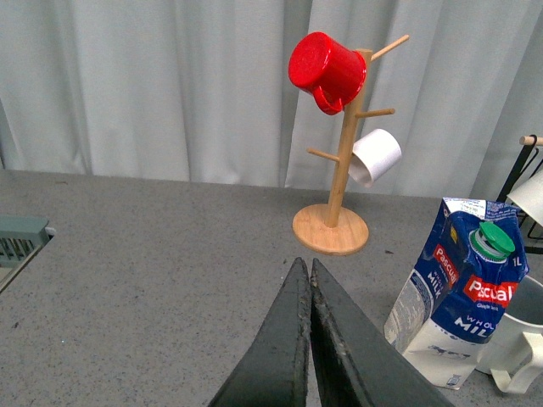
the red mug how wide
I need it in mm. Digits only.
92
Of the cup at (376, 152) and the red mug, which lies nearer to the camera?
red mug
